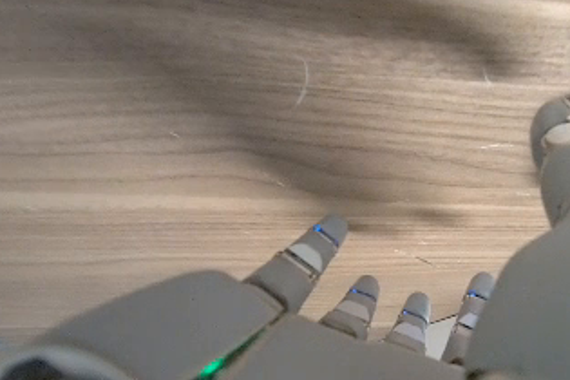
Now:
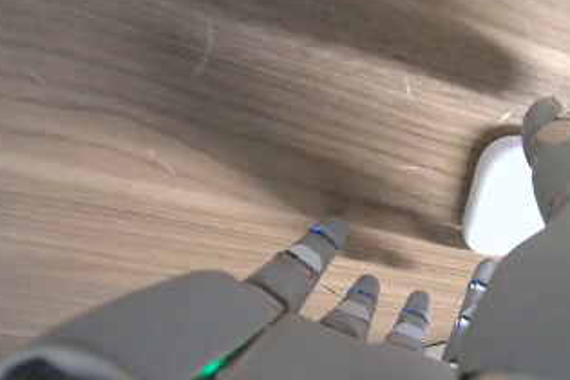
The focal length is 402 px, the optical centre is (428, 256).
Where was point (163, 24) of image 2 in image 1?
[270, 70]
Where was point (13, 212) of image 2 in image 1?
[167, 236]
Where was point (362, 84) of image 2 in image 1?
[444, 82]
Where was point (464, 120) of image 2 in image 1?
[543, 93]
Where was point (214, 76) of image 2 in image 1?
[314, 103]
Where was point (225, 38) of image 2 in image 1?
[321, 70]
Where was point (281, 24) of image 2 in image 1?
[368, 47]
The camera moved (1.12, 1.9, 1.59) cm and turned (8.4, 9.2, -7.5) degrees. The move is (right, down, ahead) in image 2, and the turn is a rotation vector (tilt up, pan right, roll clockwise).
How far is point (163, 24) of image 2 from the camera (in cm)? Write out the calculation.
Same point in image 1: (270, 70)
Lens distortion: small, but non-square pixels can throw off triangulation
Depth ≈ 13.1 cm
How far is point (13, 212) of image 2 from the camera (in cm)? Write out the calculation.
Same point in image 1: (167, 236)
Lens distortion: small
Corrected for the turn = (167, 236) rotated by (-8.4, -9.2, 7.5) degrees = (66, 253)
Disparity in x = 66 − 13 = 53 px
Pixels from centre = 66 − 428 = -362 px
Depth = (focal length × move right − pixels from centre × move ahead) ÷ disparity = (402 × 1.12 − (-362) × 1.59) ÷ 53 = (450.24 − (-575.58)) ÷ 53 = 1025.82 ÷ 53 = 19.4 cm
